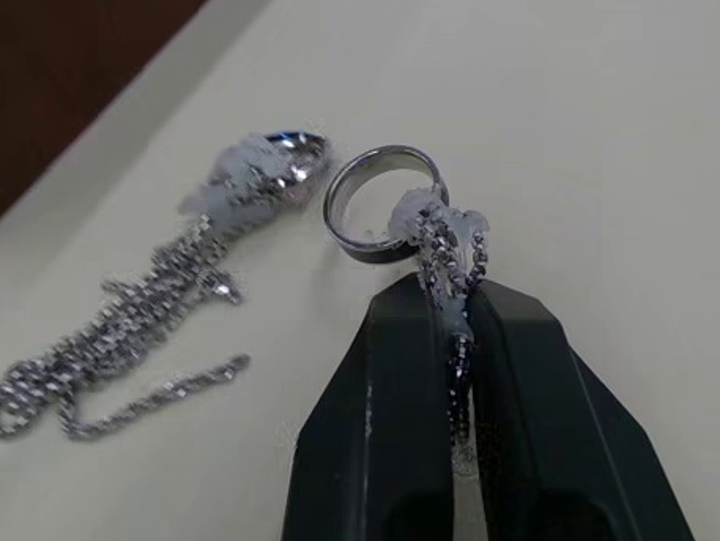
Prompt: please estimate depth for point column 48, row 470
Response: 108 mm

Prompt: Identify whichever of point column 219, row 473 and point column 10, row 7 lies farther from the camera.
Response: point column 10, row 7

Prompt: What's the z-distance of point column 107, row 410 from the camera?
Response: 114 mm

Prompt: Estimate the camera's range to point column 147, row 352.
Response: 120 mm

Prompt: what is distance of point column 218, row 237 to the camera
Response: 132 mm

Prompt: What's the length of the vector from point column 218, row 237 to point column 48, row 470?
Response: 53 mm

